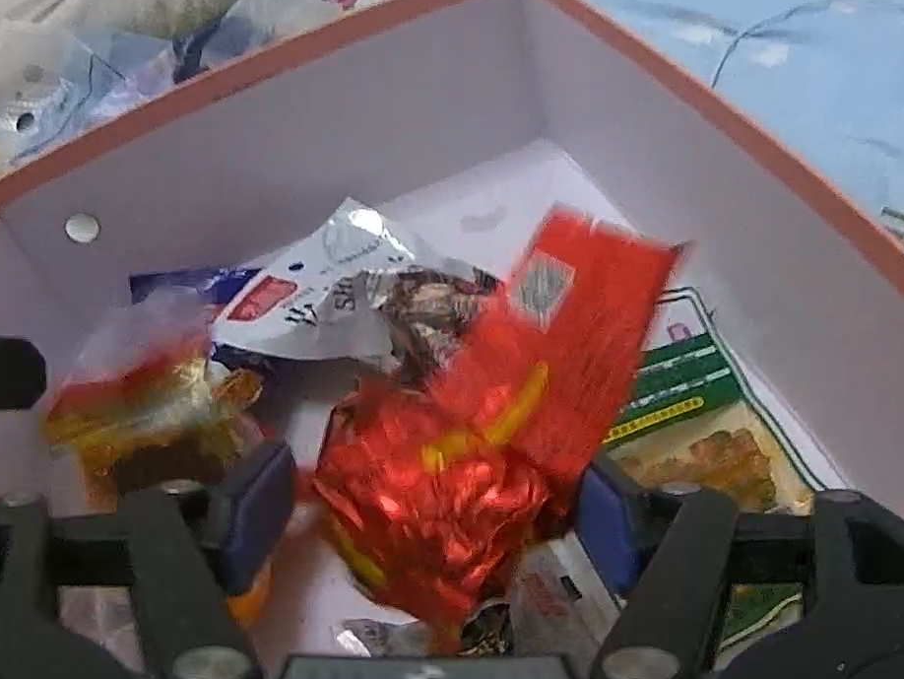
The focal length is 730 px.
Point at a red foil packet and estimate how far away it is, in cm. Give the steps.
Location: (476, 451)
Edges: (355, 574), (656, 241)
Apparent span = sqrt((656 - 355)^2 + (574 - 241)^2) = 449 px
Actual span ≈ 9.0 cm
Depth = focal length * actual span / apparent span = 730 * 9.0 / 449 = 14.6 cm
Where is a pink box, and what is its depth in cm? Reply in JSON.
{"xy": [810, 225], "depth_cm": 20.0}
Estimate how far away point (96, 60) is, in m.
0.521
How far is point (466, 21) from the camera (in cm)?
35.7
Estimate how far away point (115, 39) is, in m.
0.531
